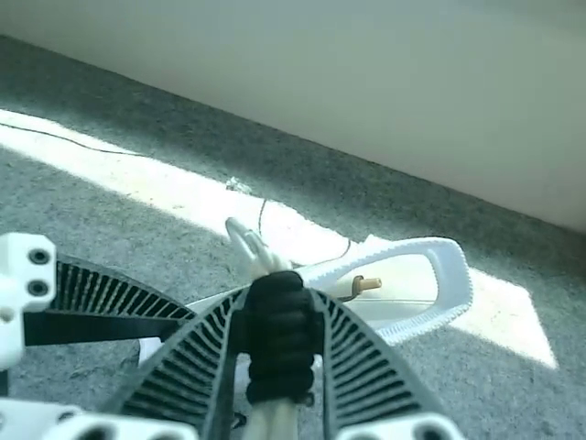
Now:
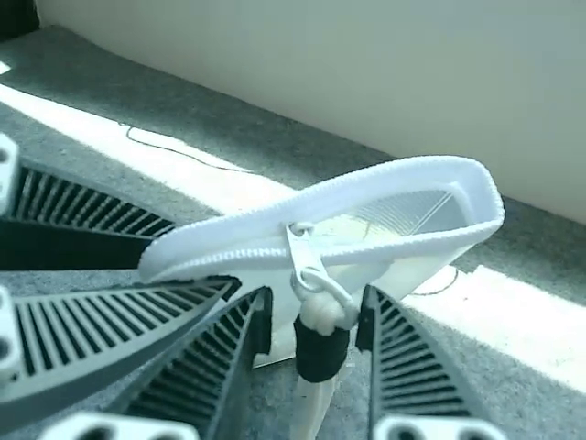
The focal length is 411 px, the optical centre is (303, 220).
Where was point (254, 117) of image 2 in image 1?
[140, 96]
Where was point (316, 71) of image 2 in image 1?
[203, 48]
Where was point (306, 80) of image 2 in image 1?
[194, 56]
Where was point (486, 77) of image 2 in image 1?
[367, 56]
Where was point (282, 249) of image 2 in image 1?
moved
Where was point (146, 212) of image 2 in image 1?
moved
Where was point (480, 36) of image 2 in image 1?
[359, 15]
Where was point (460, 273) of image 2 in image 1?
[352, 243]
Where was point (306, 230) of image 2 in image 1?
moved
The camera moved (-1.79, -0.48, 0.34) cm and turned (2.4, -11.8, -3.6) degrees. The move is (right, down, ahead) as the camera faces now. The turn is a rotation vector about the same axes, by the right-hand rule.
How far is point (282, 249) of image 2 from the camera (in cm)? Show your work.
Same point in image 1: it moved, so can't triangulate
Depth ~ 12.6 cm
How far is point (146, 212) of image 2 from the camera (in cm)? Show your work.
Same point in image 1: it moved, so can't triangulate
Depth ~ 12.8 cm
